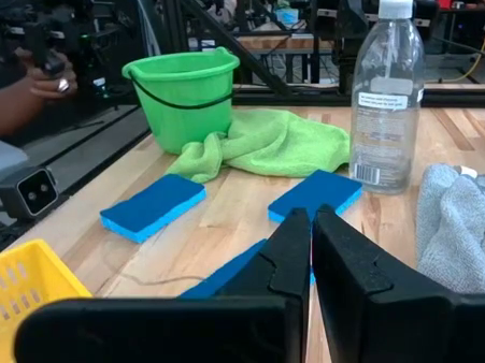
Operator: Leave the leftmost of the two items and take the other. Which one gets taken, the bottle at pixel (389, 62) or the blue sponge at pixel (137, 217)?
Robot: the bottle
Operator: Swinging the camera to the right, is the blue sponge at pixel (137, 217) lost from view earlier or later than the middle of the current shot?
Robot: earlier
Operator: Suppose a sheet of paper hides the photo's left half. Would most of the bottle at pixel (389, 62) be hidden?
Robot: no
